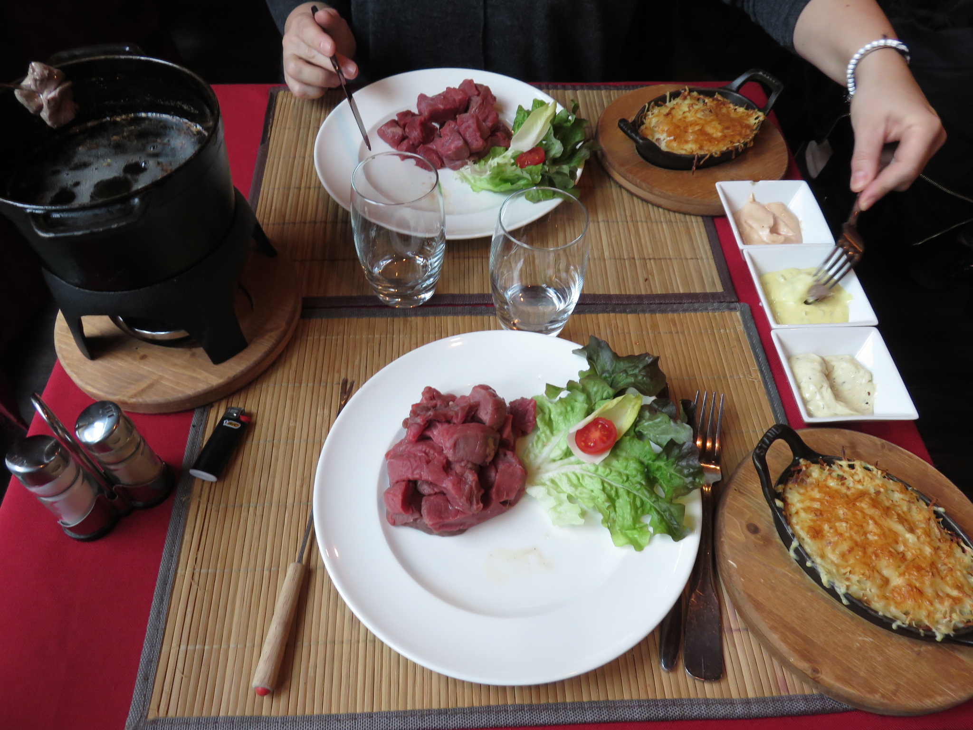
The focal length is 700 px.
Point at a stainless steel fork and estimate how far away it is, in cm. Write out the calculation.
Pixel: (705, 568)
Edge pixels: (701, 678), (713, 392)
Span in the image = sqrt((713 - 701)**2 + (678 - 392)**2) = 286 px
True span ~ 19.5 cm
Depth = focal length * true span / span in the image = 700 * 19.5 / 286 = 47.7 cm
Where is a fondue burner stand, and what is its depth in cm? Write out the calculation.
Pixel: (180, 293)
Edge pixels: (67, 324), (275, 256)
Span in the image = sqrt((275 - 67)**2 + (324 - 256)**2) = 219 px
True span ~ 16.1 cm
Depth = focal length * true span / span in the image = 700 * 16.1 / 219 = 51.5 cm
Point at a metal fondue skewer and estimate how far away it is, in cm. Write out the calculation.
Pixel: (288, 600)
Edge pixels: (262, 696), (349, 380)
Span in the image = sqrt((349 - 262)**2 + (696 - 380)**2) = 328 px
True span ~ 21.3 cm
Depth = focal length * true span / span in the image = 700 * 21.3 / 328 = 45.5 cm
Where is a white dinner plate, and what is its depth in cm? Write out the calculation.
Pixel: (495, 561)
Edge pixels: (347, 407), (612, 658)
Span in the image = sqrt((612 - 347)**2 + (658 - 407)**2) = 365 px
True span ~ 24.4 cm
Depth = focal length * true span / span in the image = 700 * 24.4 / 365 = 46.8 cm
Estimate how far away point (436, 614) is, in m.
0.447
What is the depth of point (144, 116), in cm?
52.6
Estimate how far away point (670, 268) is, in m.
0.674
